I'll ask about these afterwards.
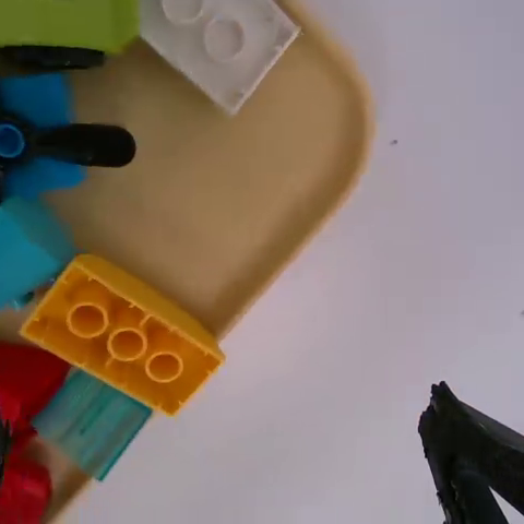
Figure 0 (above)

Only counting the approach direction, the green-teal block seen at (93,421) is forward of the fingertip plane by 5 centimetres.
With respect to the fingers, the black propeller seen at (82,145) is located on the left.
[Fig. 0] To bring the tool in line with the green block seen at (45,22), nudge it left.
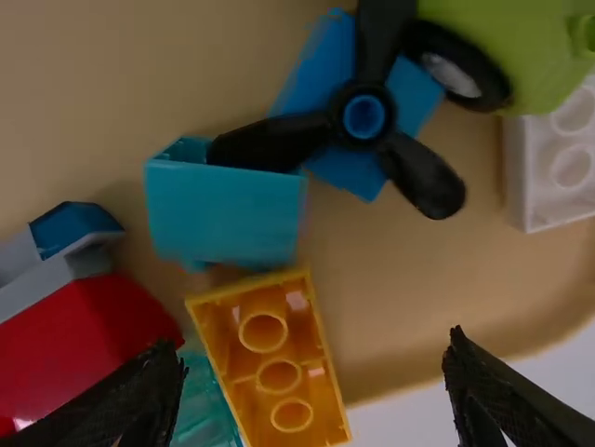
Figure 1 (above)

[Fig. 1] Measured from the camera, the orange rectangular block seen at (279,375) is 11 centimetres away.
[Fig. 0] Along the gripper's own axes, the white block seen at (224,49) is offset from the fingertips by 1 centimetre right, 8 centimetres up and 8 centimetres forward.
